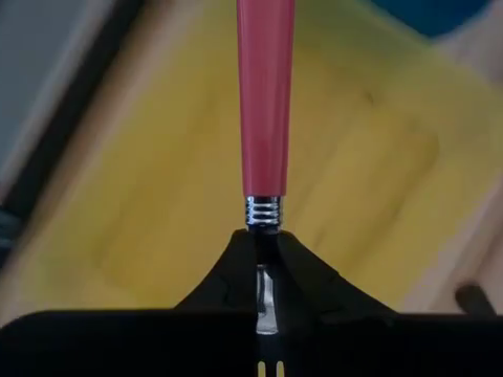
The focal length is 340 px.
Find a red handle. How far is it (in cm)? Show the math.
Pixel: (263, 120)
Endpoints: (240, 98), (289, 98)
Span in pixels = 289 - 240 = 49 px
Physical span ≈ 1.4 cm
Depth = focal length · physical span / span in pixels = 340 · 1.4 / 49 = 9.7 cm
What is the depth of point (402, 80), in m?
0.238
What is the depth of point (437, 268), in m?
0.237
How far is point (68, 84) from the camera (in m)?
0.247
